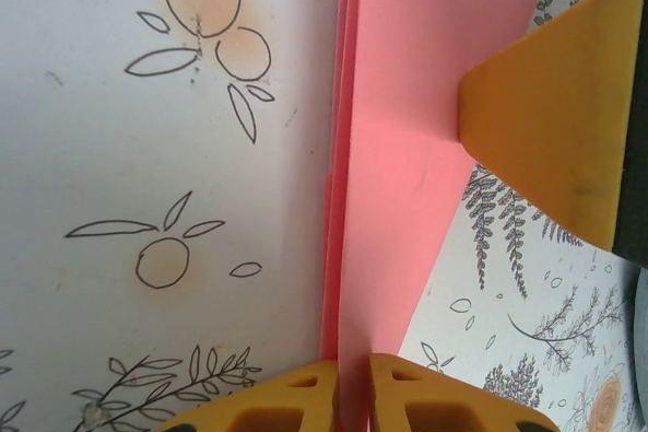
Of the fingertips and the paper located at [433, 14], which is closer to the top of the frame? the paper located at [433, 14]
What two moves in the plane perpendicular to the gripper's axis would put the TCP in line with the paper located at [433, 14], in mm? right: 17 mm, up: 71 mm
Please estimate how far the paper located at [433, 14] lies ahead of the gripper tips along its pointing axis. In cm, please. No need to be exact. about 3 cm
